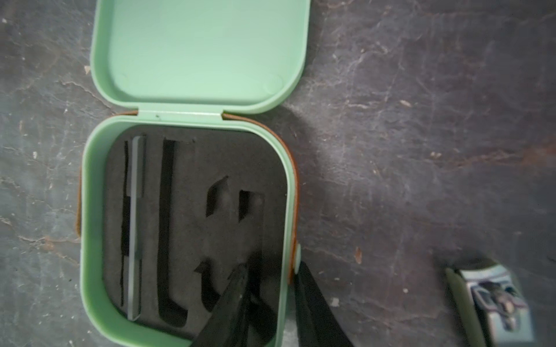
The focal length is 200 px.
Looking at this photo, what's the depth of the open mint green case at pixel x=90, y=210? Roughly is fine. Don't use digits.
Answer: one hundred one millimetres
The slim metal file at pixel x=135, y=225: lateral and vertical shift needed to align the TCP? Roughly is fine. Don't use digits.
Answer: seventy-one millimetres left, then twenty millimetres up
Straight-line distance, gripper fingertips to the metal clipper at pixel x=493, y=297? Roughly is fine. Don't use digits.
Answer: eighty-five millimetres
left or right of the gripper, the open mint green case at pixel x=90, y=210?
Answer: left
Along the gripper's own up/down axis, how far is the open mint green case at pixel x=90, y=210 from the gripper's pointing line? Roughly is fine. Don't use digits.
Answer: twenty-five millimetres up
